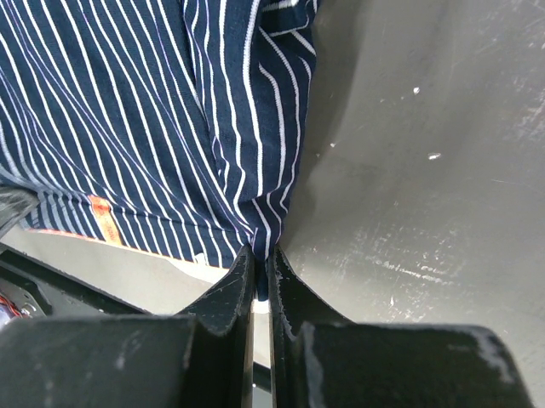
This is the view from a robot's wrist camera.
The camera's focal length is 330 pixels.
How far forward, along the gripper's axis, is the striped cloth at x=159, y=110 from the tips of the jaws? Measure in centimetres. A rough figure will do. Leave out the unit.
2

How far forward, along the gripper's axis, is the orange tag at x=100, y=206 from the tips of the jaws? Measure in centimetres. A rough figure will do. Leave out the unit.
2

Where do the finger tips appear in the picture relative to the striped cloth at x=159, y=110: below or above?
below

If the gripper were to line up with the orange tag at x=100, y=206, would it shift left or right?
left

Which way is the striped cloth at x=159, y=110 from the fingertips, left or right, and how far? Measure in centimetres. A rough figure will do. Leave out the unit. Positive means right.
-3

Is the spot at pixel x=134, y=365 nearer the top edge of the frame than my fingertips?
no

